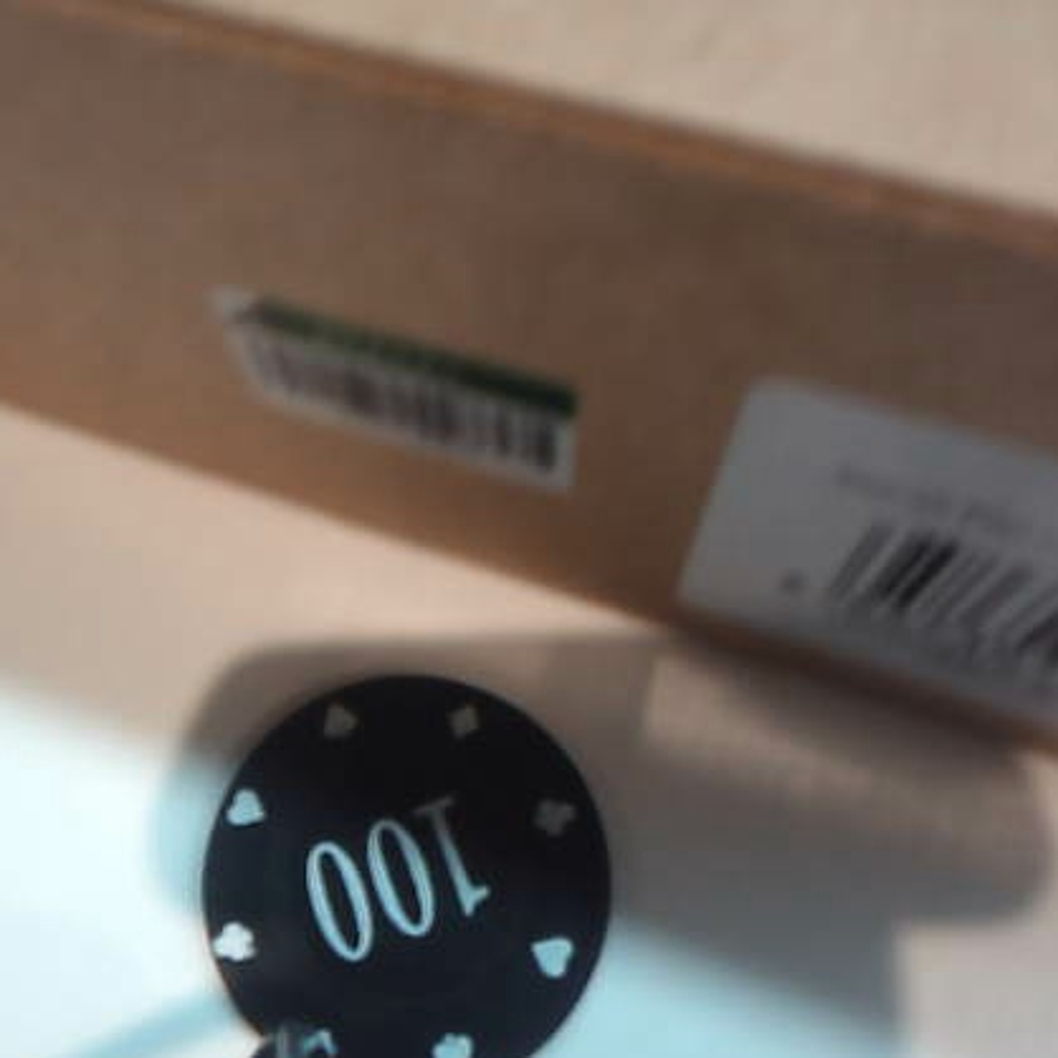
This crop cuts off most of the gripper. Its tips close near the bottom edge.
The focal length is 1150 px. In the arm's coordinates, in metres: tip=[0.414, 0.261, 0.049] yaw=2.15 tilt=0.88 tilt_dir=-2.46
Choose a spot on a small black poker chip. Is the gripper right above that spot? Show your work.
Small black poker chip: pixel (411, 859)
Where the gripper would land: (314, 1046)
Error right in the image: about 0.008 m
Error up in the image: about 0.016 m
Image right, in the arm's axes = (cos(yaw), sin(yaw)) = (cos(2.15), sin(2.15)) = (-0.547, 0.837)
Image up, in the arm's axes = (-sin(yaw), cos(yaw)) = (-0.837, -0.547)
Move = error right * image right + error up * image up = 0.008 * (-0.547, 0.837) + 0.016 * (-0.837, -0.547) = (-0.018, -0.002) m
New position = tip + move = (0.414, 0.261) + (-0.018, -0.002) = (0.396, 0.259) m
Length of the move = sqrt((-0.018)^2 + (-0.002)^2) = 0.018 m
Lined up (within 0.02 m)? 0.018 < 0.02, so yes
